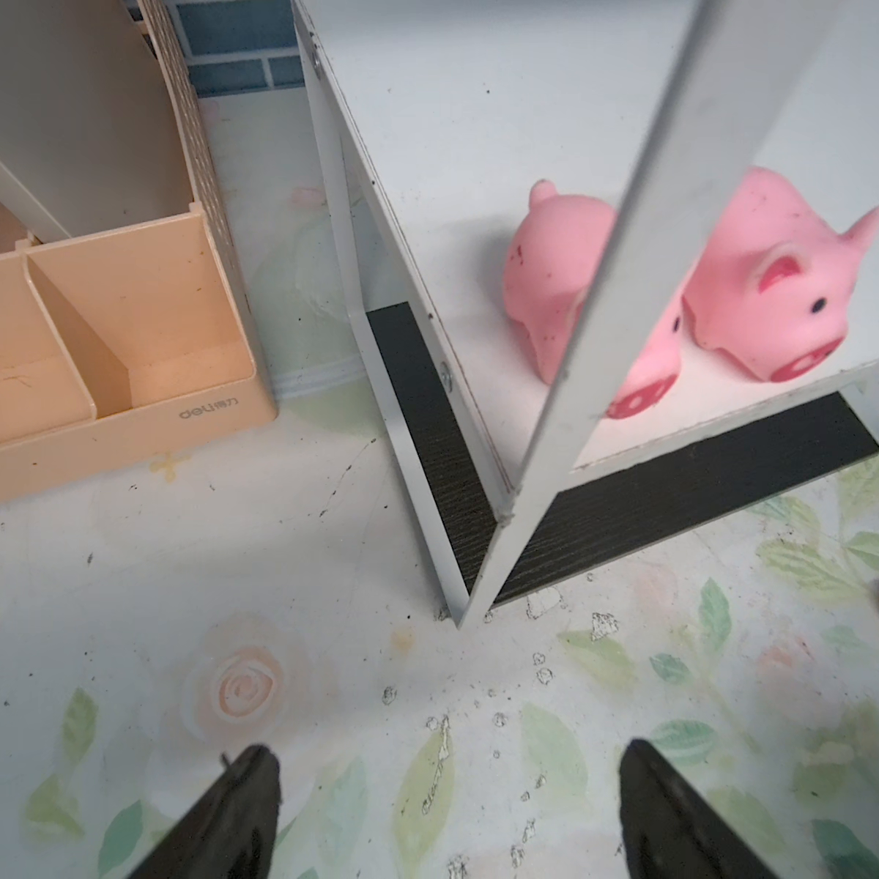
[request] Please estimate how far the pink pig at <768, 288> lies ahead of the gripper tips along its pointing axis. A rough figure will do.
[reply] 2 inches
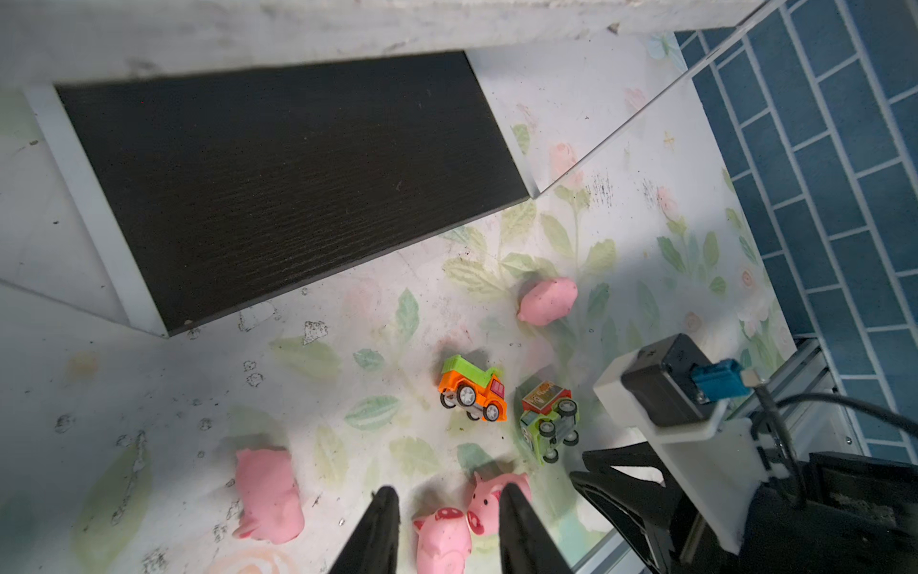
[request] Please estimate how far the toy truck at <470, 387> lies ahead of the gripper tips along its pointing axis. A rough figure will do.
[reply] 4 inches
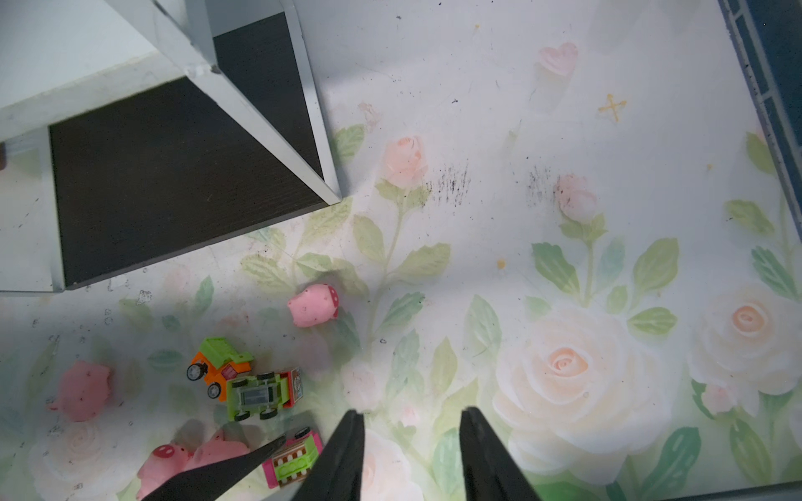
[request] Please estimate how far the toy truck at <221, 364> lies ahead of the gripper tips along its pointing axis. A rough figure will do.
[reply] 5 inches
